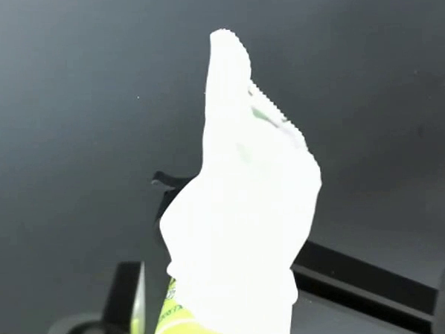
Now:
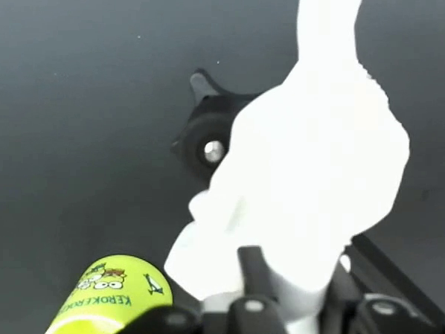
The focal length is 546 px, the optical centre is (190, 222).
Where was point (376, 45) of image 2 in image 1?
[327, 30]
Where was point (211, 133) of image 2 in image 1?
moved
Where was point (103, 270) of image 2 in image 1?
hidden
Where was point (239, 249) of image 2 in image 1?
moved
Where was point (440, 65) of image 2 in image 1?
[388, 25]
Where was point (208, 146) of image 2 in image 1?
moved
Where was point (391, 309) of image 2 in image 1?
on the gripper
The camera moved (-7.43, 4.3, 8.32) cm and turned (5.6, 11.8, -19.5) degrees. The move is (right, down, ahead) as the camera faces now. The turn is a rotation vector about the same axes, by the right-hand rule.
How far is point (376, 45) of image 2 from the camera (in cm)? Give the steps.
Same point in image 1: (327, 30)
Lens distortion: small
Without the rotation = (327, 30) rotated by (-5.6, -11.8, 19.5) degrees = (255, 128)
Parallax in x = 255 - 376 = -121 px
Pixels from centre = 255 - 190 = 65 px
Depth = (focal length × move right - pixels from centre × move ahead) / parallax = (546 × (-7.43) - 65 × 8.32) / (-121) = (-4056.78 - 540.8) / (-121) = -4597.58 / (-121) = 38.0 cm
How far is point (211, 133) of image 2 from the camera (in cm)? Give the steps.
Same point in image 1: it moved, so can't triangulate
Depth by eye ≈ 17.3 cm
